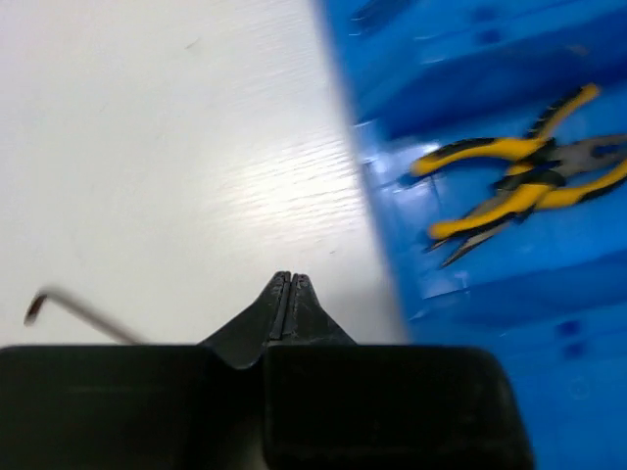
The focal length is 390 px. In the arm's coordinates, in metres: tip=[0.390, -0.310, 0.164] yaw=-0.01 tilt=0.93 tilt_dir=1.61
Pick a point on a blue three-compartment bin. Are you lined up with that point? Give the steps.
Blue three-compartment bin: pixel (438, 72)
Going straight down, the gripper lands at: (312, 269)
Error right in the image ≈ 0.071 m
Error up in the image ≈ 0.106 m
Image right, in the arm's axes = (cos(yaw), sin(yaw)) = (cos(-0.01), sin(-0.01)) = (1.000, -0.010)
Image up, in the arm's axes = (-sin(yaw), cos(yaw)) = (0.010, 1.000)
Move = error right × image right + error up × image up = 0.071 × (1.000, -0.010) + 0.106 × (0.010, 1.000) = (0.072, 0.105) m
New position = tip + move = (0.390, -0.310) + (0.072, 0.105) = (0.462, -0.205) m
Distance to move = √(0.072² + 0.105²) = 0.127 m
Lined up (within 0.02 m)? 0.127 ≥ 0.02, so no
